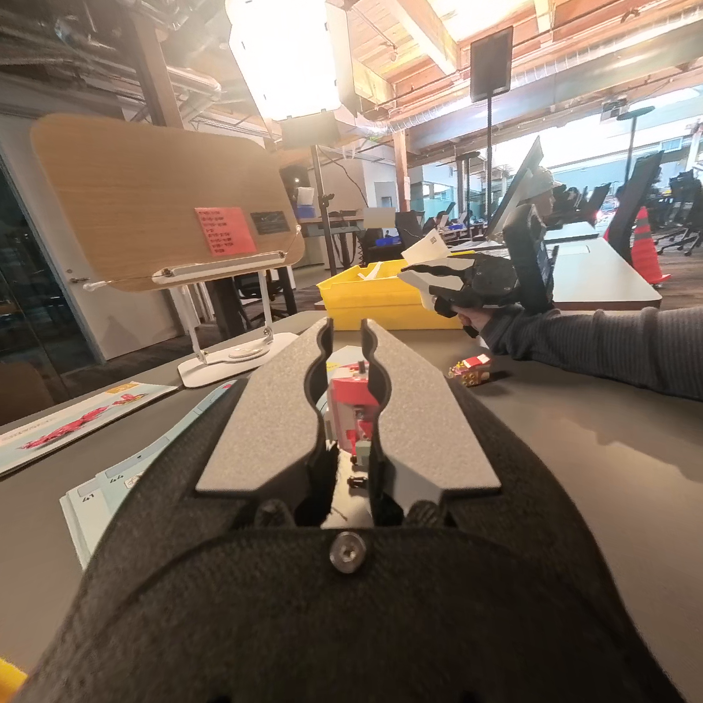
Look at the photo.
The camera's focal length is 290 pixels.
I want to know how far the white paper packet seen at 424,247 is from the camera. (Unit: millimetres) A rough figure will do.
~635 mm

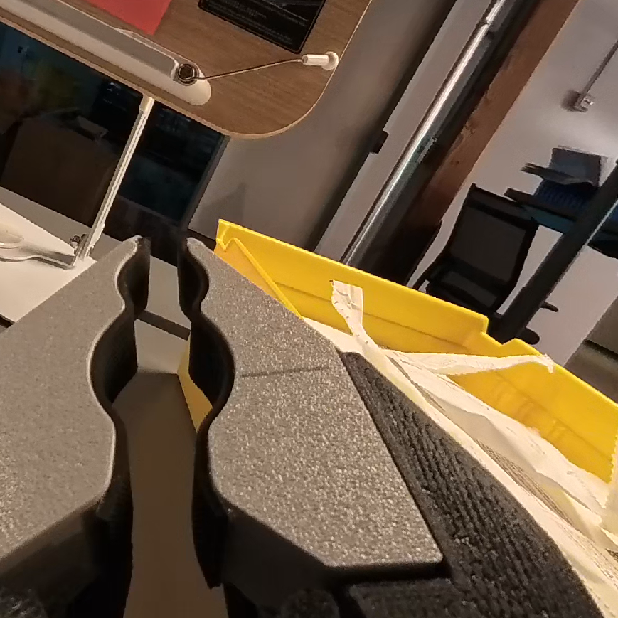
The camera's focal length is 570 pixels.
I want to know how far the spot at pixel 595,304 is from the camera. (Unit: millimetres) A rough figure will do.
~5654 mm

